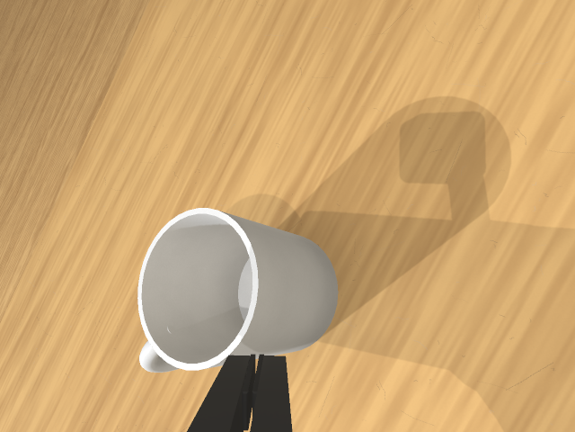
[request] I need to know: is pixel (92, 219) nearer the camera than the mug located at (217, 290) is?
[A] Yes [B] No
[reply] B
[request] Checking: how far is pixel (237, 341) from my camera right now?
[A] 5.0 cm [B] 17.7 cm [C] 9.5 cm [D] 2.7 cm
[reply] B
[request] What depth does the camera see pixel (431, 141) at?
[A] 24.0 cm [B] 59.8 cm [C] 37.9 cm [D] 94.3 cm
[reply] A
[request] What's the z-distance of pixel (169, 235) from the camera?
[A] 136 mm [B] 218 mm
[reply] B
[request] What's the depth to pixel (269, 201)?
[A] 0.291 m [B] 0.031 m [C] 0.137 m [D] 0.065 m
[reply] A
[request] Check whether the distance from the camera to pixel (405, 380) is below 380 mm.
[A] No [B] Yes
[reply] B
